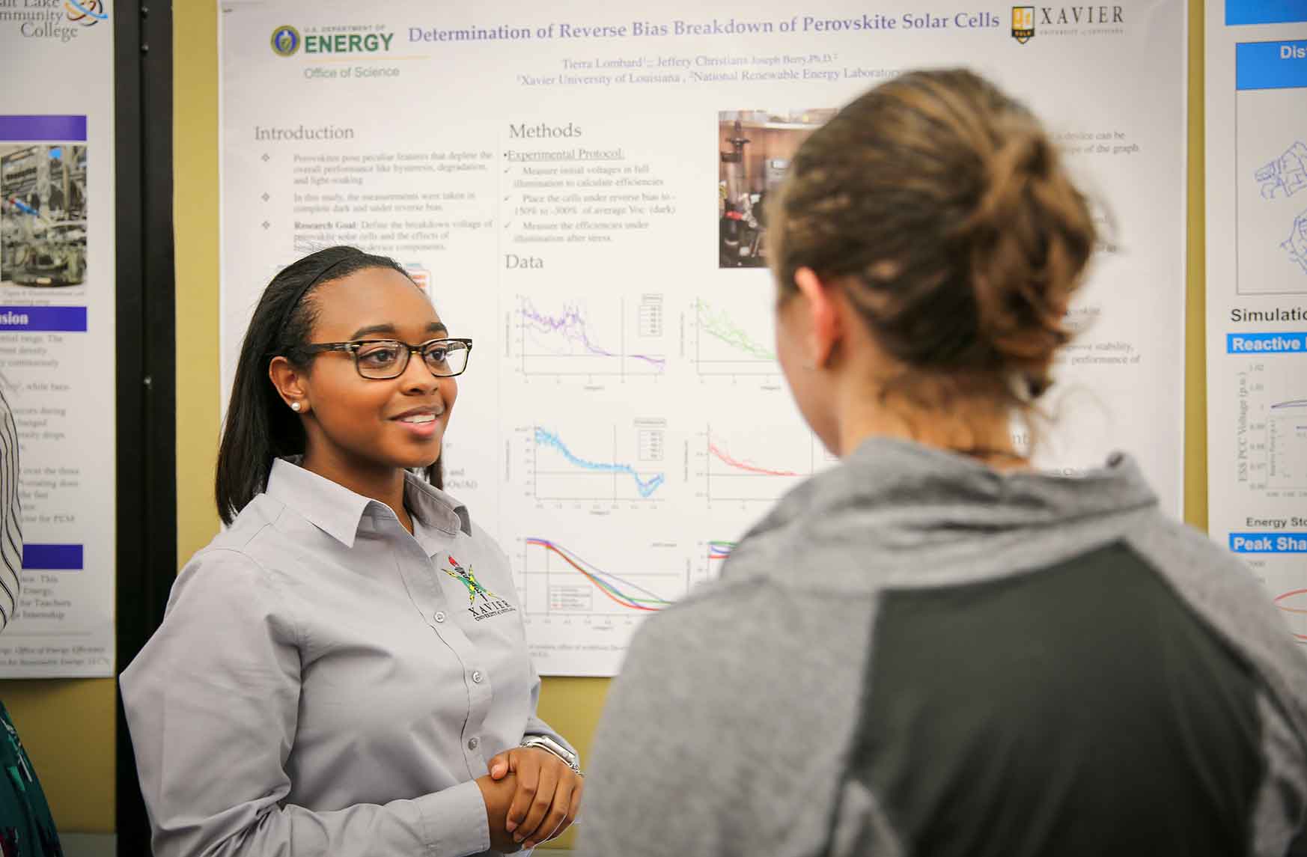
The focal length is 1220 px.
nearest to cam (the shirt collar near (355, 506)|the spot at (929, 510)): The spot at (929, 510).
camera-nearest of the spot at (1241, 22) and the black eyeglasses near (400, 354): The black eyeglasses near (400, 354).
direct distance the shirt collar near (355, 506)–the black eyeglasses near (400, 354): 13.3 centimeters.
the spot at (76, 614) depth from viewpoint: 134.7 centimeters.
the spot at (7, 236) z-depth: 135.5 centimeters.
